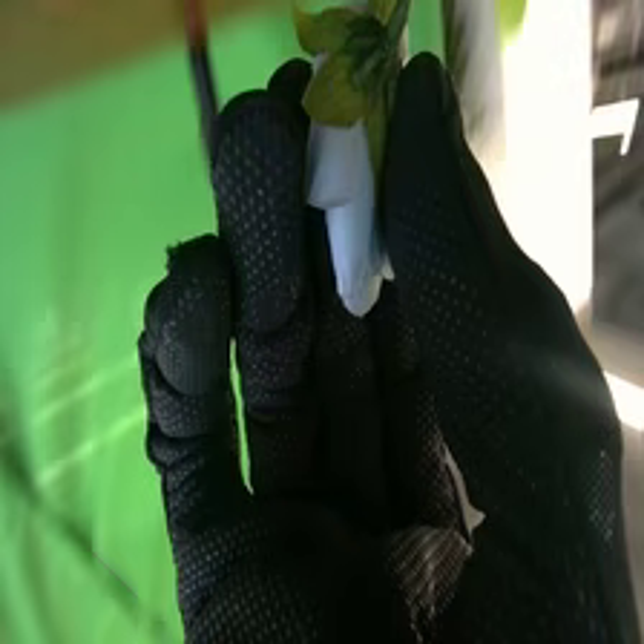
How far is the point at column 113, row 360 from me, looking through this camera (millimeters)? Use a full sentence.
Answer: Looking through the camera, the point at column 113, row 360 is about 1025 mm away.
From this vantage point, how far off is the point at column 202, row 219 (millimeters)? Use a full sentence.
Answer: The point at column 202, row 219 sits 1099 mm from the camera.
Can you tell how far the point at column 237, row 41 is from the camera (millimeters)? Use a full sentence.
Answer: Seen from the camera, the point at column 237, row 41 lies at a depth of 1019 mm.
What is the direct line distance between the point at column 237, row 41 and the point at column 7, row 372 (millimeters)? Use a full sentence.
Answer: Taking depth into account, the point at column 237, row 41 and the point at column 7, row 372 are 854 mm apart.
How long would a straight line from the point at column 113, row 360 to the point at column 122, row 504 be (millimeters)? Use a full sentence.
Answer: The distance separating the point at column 113, row 360 and the point at column 122, row 504 is roughly 285 mm.
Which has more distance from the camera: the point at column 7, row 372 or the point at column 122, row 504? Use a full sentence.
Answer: Of the point at column 122, row 504 and the point at column 7, row 372, the one with the larger depth is the point at column 122, row 504.
